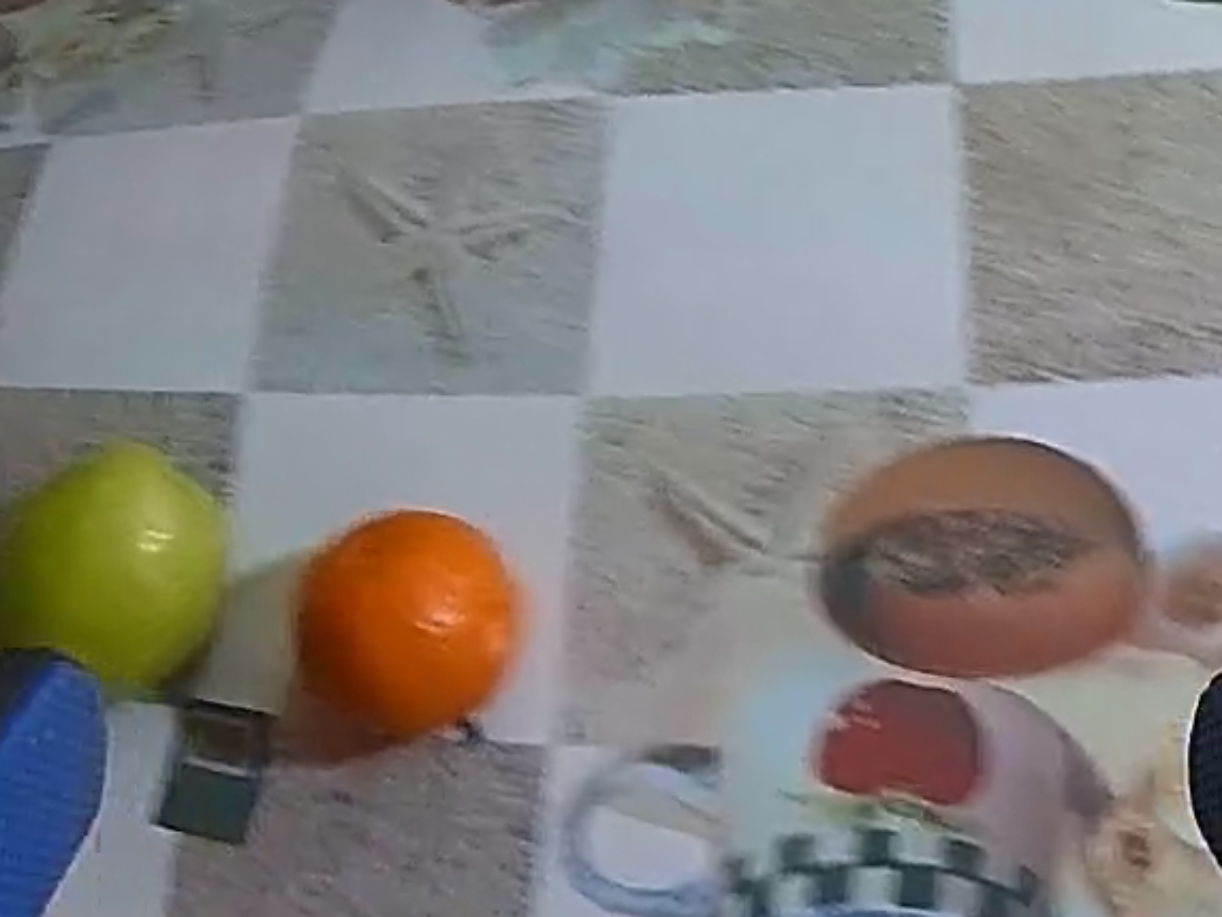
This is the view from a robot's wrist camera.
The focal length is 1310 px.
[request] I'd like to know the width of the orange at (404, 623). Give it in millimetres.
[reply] Somewhere near 33 mm.
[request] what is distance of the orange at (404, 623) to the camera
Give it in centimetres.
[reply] 18.6 cm.
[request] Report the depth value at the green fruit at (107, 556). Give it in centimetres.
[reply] 19.9 cm.
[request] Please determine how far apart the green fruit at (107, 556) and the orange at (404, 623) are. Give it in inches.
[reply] Looks like 2.1 in.
